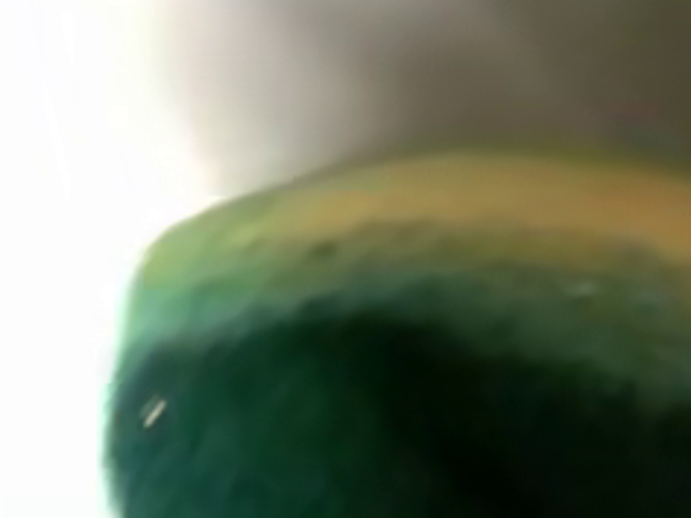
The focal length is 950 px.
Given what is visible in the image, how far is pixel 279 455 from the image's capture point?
0.265 feet

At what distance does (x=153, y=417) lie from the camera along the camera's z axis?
0.08 m

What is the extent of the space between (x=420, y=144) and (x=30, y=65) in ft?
0.10

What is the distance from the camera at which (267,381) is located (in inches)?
3.15

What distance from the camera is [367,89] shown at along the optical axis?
0.08 m

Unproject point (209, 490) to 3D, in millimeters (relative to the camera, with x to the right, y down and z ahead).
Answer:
(-11, 19, 82)

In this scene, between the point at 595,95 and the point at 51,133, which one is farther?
the point at 595,95

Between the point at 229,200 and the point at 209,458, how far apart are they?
0.069 feet

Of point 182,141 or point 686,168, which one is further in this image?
point 686,168

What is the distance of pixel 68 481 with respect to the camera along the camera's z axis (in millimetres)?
79

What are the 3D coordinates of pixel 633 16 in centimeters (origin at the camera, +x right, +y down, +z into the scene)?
(2.9, -2.4, 9.4)

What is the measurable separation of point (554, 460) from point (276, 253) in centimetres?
3.5

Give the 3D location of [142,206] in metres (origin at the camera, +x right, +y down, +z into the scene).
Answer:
(-0.014, -0.004, 0.076)

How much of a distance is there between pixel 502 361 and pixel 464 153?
0.02 metres

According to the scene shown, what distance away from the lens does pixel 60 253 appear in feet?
0.24

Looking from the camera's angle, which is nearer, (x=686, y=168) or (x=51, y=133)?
(x=51, y=133)

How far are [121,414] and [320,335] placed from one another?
0.02 meters

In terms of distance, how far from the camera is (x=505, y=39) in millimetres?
90

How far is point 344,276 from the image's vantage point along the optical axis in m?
0.08

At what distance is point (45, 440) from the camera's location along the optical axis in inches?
3.04
